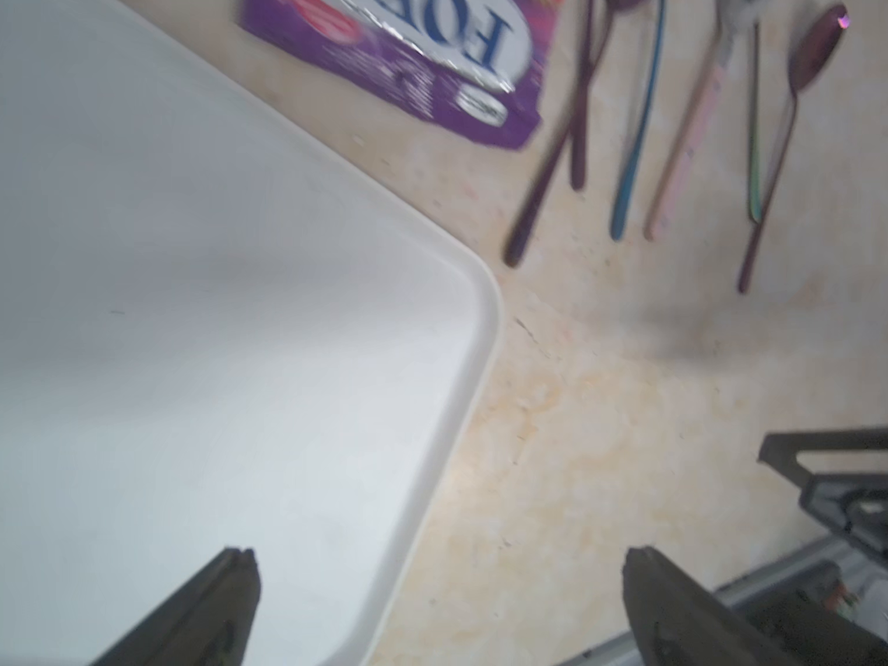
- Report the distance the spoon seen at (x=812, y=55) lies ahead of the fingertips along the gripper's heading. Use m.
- 0.285 metres
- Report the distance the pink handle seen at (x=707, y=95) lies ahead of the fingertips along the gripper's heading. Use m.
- 0.235 metres
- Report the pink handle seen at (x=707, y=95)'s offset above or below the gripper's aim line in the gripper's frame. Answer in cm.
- 10.0 centimetres up
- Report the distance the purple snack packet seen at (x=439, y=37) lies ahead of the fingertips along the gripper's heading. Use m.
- 0.125 metres
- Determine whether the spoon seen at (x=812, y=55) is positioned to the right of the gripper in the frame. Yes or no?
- Yes
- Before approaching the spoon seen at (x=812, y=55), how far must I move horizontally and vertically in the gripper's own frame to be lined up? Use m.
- 0.291 metres to the right, 0.128 metres up
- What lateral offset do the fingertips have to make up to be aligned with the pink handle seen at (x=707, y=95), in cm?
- 18.9 centimetres to the right
